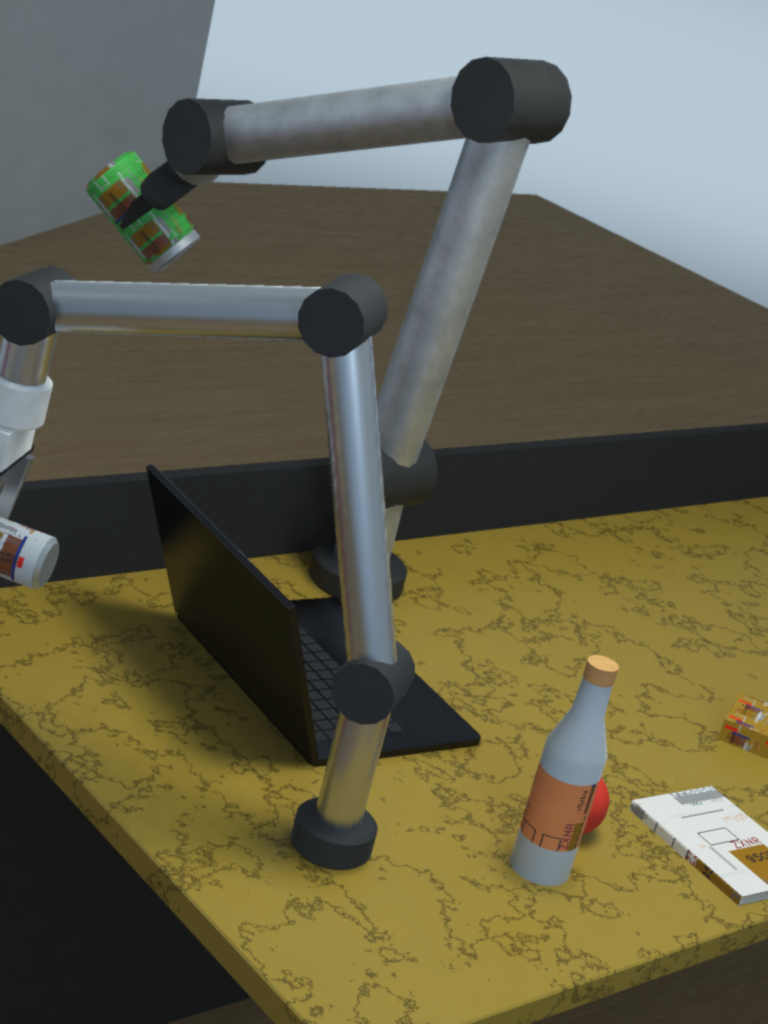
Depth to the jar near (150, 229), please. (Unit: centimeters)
248 cm
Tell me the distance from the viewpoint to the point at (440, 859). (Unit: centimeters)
181 cm
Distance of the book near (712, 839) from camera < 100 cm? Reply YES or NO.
NO
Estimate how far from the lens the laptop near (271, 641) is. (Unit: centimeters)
187 cm
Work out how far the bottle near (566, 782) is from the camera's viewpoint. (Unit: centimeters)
176 cm
